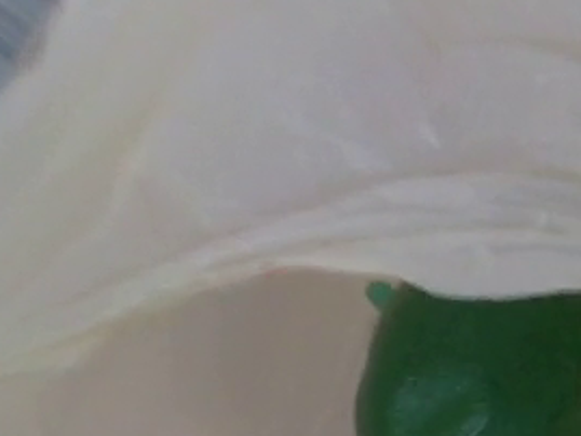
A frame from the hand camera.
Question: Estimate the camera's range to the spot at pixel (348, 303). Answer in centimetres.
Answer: about 30.5 centimetres

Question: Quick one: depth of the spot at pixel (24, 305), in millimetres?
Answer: about 413 millimetres

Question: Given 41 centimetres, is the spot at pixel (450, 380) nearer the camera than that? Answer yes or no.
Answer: yes

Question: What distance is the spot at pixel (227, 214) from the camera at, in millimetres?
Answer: about 352 millimetres

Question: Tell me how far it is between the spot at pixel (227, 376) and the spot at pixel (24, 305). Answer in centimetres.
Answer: about 13.7 centimetres

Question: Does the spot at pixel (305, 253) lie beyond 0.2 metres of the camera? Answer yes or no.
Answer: yes

